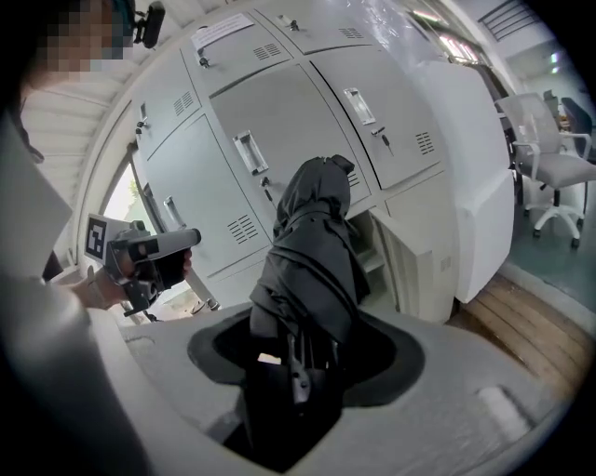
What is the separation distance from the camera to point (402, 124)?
27.0cm

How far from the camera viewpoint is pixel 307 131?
0.286 meters

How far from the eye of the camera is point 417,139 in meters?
0.281

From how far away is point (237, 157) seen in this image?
0.312 metres

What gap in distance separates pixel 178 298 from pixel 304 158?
207.7cm

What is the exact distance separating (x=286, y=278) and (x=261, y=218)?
0.953 feet

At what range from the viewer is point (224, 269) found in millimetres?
393

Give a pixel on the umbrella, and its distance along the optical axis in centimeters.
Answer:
(312, 252), 9.5 centimeters

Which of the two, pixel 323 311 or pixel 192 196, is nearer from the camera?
pixel 323 311

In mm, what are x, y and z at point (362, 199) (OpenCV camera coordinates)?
(162, -94, 337)

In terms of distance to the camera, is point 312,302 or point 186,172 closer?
point 312,302

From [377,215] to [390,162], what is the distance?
158 mm

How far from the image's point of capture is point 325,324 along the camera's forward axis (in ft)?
0.260

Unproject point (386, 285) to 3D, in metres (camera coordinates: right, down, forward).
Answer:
(0.369, 0.212, 0.521)

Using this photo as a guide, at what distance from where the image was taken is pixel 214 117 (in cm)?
28.0

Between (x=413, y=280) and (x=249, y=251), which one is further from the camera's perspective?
(x=249, y=251)

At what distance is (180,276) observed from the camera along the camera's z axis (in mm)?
183

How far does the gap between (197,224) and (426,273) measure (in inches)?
20.08
